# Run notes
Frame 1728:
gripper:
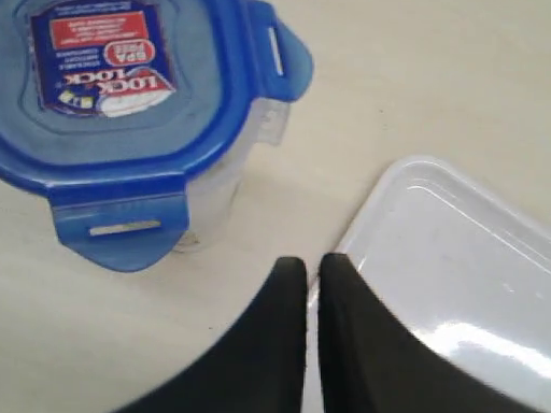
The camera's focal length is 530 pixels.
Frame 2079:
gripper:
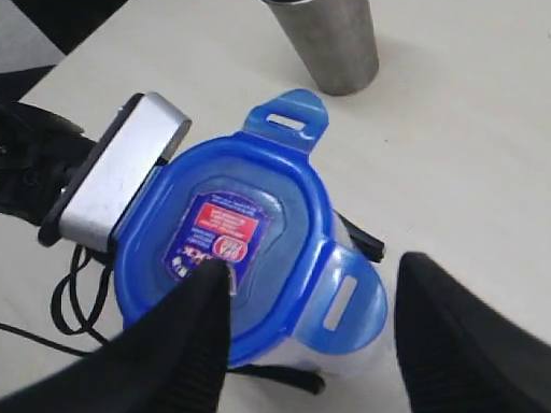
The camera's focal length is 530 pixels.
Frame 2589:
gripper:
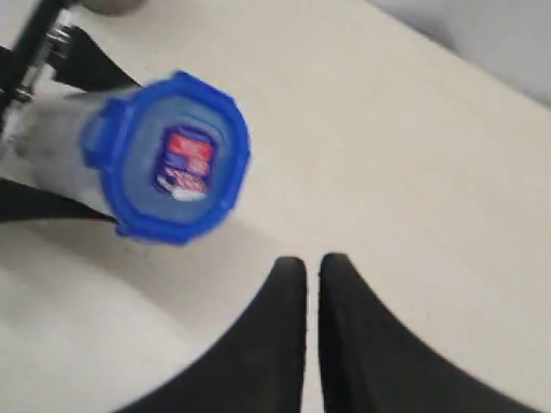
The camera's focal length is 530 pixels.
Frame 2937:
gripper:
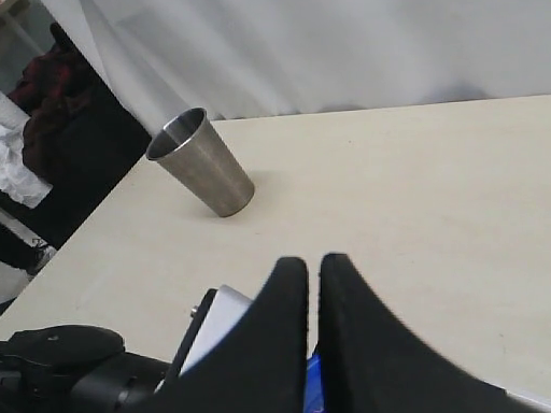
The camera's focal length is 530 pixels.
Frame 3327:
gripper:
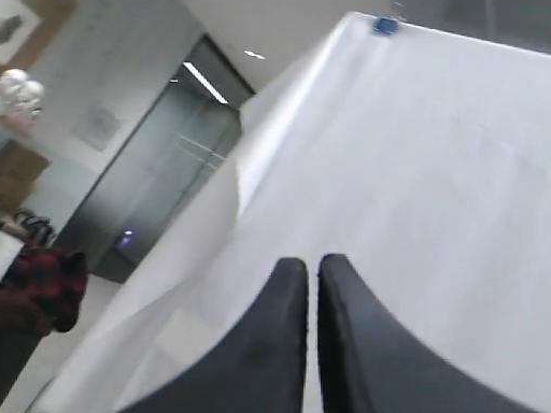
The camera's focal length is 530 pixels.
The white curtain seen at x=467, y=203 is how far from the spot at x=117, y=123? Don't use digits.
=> four hundred sixty-four centimetres
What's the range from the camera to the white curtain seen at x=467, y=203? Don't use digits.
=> eighty-four centimetres
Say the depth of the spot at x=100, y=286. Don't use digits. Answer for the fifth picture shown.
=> four hundred seventy-nine centimetres
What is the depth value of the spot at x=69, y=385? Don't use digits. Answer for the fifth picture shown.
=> one hundred three centimetres
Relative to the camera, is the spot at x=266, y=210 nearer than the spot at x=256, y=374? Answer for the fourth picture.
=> no
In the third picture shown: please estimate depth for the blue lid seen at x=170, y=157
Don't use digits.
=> twenty-one centimetres
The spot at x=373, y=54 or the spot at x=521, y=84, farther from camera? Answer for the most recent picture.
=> the spot at x=373, y=54
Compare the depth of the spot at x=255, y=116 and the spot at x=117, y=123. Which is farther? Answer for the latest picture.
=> the spot at x=117, y=123
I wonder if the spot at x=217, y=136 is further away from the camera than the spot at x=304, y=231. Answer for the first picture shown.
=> no
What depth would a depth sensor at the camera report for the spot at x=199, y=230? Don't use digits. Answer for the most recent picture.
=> one hundred two centimetres
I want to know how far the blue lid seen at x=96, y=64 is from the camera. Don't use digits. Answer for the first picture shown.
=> fourteen centimetres
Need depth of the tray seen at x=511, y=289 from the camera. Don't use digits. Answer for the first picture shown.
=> thirty-four centimetres
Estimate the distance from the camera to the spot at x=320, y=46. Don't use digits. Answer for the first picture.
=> thirty-seven centimetres
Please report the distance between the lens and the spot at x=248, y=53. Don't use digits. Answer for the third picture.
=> forty-eight centimetres
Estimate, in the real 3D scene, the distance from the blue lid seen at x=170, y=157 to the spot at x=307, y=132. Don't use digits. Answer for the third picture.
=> twenty-six centimetres
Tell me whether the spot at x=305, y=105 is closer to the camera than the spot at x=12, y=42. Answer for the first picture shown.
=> no
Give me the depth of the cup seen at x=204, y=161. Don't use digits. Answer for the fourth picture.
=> sixty-three centimetres
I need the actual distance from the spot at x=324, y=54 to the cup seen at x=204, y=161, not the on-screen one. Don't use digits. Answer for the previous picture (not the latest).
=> twenty centimetres
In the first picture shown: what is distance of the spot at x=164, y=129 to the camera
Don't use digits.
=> fourteen centimetres
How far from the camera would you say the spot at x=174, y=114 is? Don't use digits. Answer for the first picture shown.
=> fourteen centimetres
